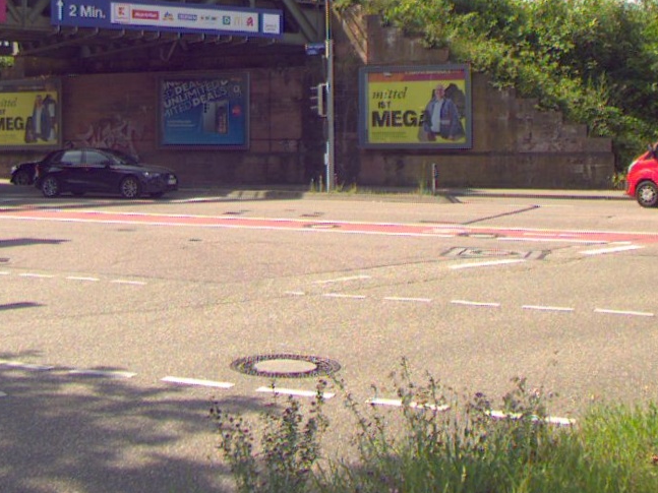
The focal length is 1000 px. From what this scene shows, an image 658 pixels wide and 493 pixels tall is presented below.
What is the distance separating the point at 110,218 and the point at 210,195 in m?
6.38

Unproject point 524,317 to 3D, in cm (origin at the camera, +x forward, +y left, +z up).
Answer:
(906, -164, -56)

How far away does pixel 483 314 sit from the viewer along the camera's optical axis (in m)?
9.20

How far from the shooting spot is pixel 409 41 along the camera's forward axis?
3579 cm

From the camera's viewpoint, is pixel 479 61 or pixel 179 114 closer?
pixel 479 61

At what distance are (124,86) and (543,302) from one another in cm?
3154

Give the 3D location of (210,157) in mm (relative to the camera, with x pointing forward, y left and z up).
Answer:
(38316, 4633, 3305)

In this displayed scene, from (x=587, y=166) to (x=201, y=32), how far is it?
13.7 meters

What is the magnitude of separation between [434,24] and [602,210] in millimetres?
16137

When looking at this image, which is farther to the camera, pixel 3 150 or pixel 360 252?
pixel 3 150

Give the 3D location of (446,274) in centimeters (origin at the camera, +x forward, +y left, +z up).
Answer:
(1207, -133, -29)

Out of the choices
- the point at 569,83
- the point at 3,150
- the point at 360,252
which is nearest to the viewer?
the point at 360,252

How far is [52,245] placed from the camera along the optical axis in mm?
15120

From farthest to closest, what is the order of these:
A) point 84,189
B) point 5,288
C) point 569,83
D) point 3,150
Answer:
point 3,150, point 569,83, point 84,189, point 5,288

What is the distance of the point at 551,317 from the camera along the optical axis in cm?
921

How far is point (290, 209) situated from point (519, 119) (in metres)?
15.6

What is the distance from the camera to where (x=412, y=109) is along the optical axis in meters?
35.8

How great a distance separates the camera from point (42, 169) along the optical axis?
2838 cm

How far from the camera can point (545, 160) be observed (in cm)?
3480

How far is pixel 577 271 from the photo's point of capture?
12.4m

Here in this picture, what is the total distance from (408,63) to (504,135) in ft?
13.4

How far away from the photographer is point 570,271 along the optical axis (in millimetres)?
12486
